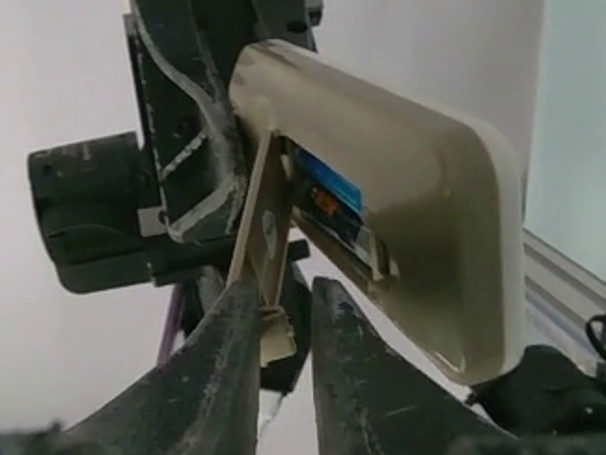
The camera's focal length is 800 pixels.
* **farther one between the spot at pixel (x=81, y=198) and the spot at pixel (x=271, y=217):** the spot at pixel (x=81, y=198)
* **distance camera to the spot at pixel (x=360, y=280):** 0.166 metres
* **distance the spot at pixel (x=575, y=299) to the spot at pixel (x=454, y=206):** 0.594 metres
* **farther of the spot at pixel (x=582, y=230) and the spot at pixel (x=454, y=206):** the spot at pixel (x=582, y=230)
